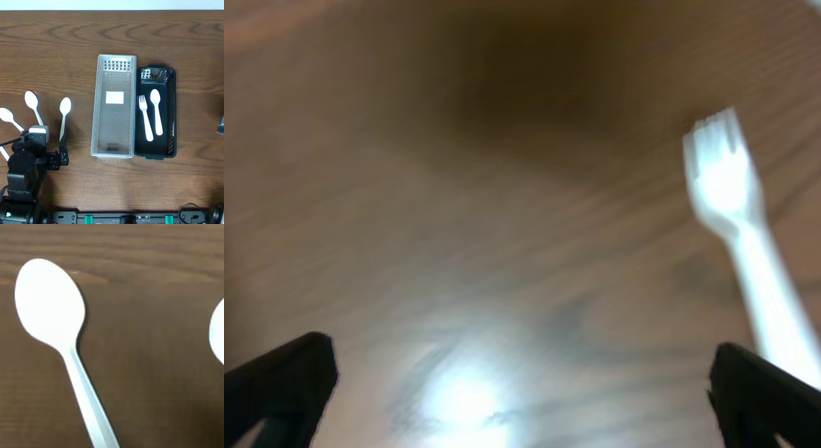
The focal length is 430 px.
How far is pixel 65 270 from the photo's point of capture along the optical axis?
12.15 inches

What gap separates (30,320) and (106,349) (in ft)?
0.161

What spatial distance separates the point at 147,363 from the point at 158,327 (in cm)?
2.6

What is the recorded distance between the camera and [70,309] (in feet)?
0.914

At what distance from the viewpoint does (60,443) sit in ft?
0.769

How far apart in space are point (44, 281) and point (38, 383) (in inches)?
2.69

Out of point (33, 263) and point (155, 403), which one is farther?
point (33, 263)

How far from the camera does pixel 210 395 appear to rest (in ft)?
0.769

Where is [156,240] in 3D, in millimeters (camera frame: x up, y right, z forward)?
(68, 33, 314)

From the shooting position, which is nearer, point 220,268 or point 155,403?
point 155,403

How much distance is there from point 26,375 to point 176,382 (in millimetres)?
85

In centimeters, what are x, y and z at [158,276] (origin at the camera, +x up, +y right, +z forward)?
(4.0, 3.1, 29.3)

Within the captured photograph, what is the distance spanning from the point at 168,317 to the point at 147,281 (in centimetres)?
3.4

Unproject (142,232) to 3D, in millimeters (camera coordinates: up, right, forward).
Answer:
(75, 23, 321)

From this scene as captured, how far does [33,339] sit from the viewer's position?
27.7 cm

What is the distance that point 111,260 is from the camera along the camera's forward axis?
0.308 meters

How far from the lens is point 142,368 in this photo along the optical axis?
0.827ft

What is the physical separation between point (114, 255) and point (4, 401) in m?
0.123

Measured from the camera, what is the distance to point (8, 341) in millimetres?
280

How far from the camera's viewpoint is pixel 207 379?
0.791ft
